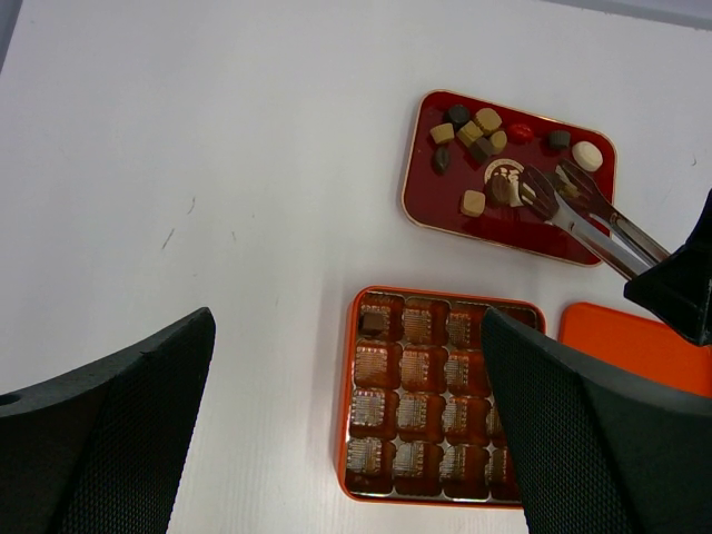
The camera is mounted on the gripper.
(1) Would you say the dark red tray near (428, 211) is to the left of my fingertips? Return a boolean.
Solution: False
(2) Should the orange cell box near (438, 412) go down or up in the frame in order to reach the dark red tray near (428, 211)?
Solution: Up
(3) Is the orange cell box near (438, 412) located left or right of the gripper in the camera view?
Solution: Right
